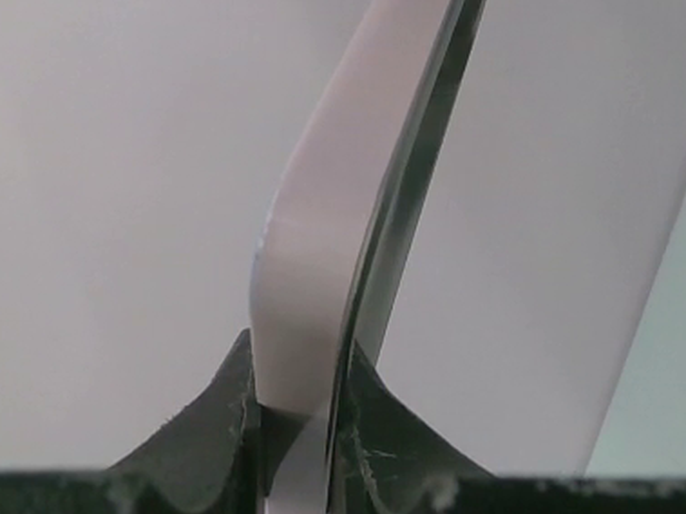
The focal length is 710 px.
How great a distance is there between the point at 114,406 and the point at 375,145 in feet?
1.951

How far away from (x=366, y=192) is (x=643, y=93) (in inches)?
22.24

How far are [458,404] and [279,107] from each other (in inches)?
11.97

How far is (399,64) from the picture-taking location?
0.089 meters

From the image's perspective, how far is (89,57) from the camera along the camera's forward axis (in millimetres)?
544

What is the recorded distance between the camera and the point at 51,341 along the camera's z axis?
600 millimetres

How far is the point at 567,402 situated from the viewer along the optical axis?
642 millimetres

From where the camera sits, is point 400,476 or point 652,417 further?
point 652,417

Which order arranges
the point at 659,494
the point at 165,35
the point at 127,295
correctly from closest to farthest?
the point at 659,494
the point at 165,35
the point at 127,295

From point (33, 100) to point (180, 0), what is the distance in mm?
141

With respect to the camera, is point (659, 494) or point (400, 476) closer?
point (659, 494)

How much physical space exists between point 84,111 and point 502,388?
42.6cm

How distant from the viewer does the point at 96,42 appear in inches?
21.31

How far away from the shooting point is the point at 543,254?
606 millimetres

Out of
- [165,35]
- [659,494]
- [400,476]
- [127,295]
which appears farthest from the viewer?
[127,295]

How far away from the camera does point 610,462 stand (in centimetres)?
61.4

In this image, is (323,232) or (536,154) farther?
(536,154)

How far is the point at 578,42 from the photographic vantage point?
0.563 m

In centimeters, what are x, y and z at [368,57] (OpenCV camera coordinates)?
(0.3, -2.5, 9.0)

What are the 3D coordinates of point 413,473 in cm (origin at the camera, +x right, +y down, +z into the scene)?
(0.7, 2.3, 7.6)

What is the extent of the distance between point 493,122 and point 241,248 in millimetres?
230

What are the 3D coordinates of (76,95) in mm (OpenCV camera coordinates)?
(-211, -128, 550)

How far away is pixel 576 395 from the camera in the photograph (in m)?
0.641
